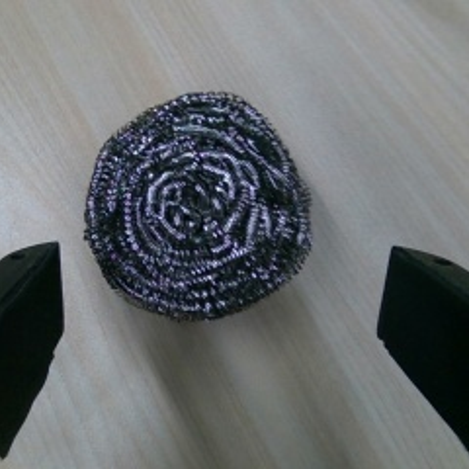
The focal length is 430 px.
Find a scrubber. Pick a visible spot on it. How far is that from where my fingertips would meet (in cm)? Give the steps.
Where the fingertips would meet: pixel (212, 267), depth: about 11.2 cm
Scrubber: pixel (198, 229), depth: about 9.9 cm
Forward = object depth - fingertip depth = 9.9 - 11.2 = -1.3 cm
Right of the fingertips: about -0.4 cm
Down from the fingertips: about -1.0 cm
Total distance = sqrt(forward^2 + right^2 + down^2) = sqrt((-1.3)^2 + (-0.4)^2 + (-1.0)^2) = 1.7 cm
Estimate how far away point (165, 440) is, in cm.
13.2
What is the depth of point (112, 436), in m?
0.13
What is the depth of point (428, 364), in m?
0.08
